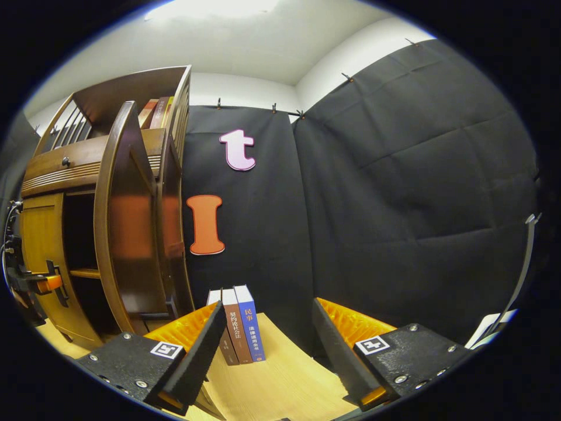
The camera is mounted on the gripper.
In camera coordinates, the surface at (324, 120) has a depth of 1065mm.
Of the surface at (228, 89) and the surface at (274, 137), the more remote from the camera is the surface at (228, 89).
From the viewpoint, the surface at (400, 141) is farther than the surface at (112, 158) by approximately 517mm.
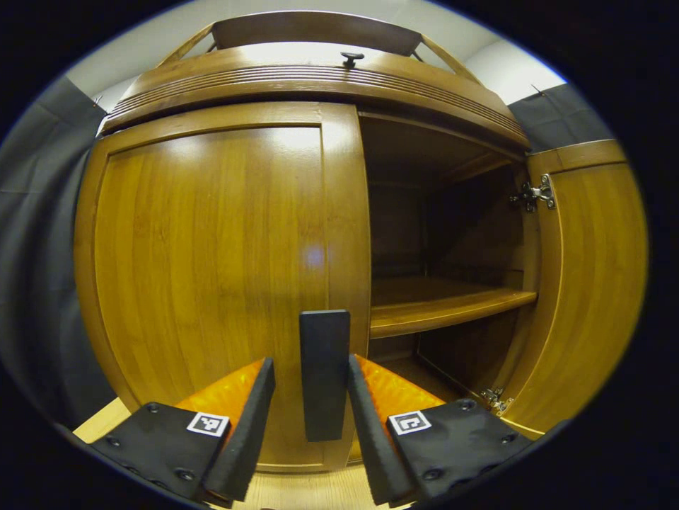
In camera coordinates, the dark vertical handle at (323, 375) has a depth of 129mm.
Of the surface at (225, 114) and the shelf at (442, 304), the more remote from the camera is the shelf at (442, 304).
